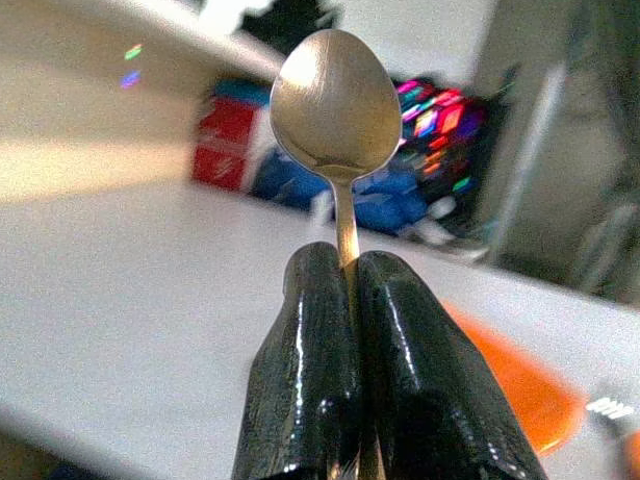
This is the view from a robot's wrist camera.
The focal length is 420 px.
> how much further is the point at (90, 466) than the metal spoon at (334, 115) from the cam
Use inches.
4.3
> How do the point at (15, 400) and the point at (118, 332) compare, which is closer to the camera?
point at (15, 400)
> Find the distance between the point at (178, 433) and the camera. Use inches.
10.6
> How far away does the point at (424, 303) sit from the point where this was shot, in inches?
2.8
> Is it the point at (322, 330) or the point at (239, 10) that's farther from the camera?
point at (239, 10)
> How far does the point at (178, 433) sit from the metal spoon at (334, 115), in inches?
9.3
> Report the point-to-point distance between the point at (15, 400) and the point at (90, 466). Use inches.
2.9
